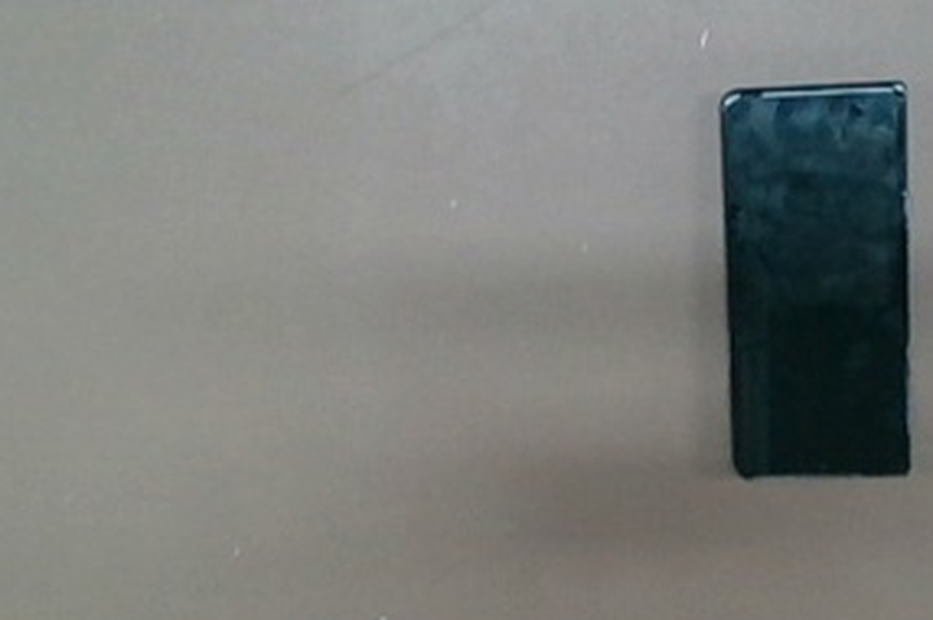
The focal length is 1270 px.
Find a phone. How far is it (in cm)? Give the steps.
Location: (813, 155)
Endpoints: (813, 87), (820, 475)
Span in the image = sqrt((820 - 813)**2 + (475 - 87)**2) = 388 px
Actual span ~ 15.5 cm
Depth = focal length * actual span / span in the image = 1270 * 15.5 / 388 = 50.7 cm
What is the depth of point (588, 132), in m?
0.496
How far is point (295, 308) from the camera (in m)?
0.511
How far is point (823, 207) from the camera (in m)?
0.493
